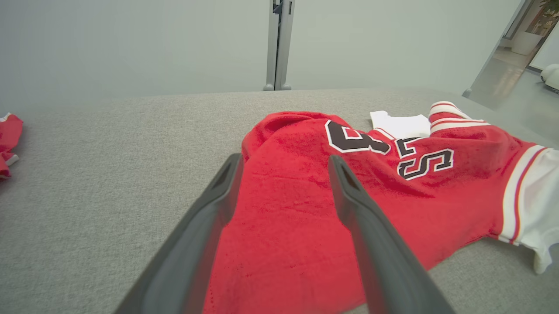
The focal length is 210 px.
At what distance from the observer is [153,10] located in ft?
1.831

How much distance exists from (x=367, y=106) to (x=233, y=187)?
37.4 centimetres

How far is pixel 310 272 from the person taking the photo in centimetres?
15.9

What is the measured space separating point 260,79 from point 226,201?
2.431 feet

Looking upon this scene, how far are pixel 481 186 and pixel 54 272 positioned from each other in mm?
404

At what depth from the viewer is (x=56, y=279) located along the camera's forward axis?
0.140m

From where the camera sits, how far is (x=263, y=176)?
0.197 meters

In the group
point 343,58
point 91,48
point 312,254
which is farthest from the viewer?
point 343,58

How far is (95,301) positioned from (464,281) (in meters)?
0.286

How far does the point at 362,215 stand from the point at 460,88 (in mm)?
1371

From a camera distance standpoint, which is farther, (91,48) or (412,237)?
(91,48)

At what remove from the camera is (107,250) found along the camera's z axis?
15.9cm

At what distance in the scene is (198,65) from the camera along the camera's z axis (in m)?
0.675

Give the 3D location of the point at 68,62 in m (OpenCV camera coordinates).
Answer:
(-0.593, -0.247, 0.567)

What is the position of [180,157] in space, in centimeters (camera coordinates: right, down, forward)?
(-11.3, 0.9, 24.1)

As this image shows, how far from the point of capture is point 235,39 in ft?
2.167

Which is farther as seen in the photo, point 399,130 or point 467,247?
point 399,130

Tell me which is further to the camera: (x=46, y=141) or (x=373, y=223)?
(x=46, y=141)

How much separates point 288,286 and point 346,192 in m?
0.109

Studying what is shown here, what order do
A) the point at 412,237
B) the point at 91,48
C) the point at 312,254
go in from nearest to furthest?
the point at 312,254 → the point at 412,237 → the point at 91,48

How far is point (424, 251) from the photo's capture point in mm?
179

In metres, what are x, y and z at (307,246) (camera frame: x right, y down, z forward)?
(0.023, 0.078, 0.172)

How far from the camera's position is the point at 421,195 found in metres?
0.221
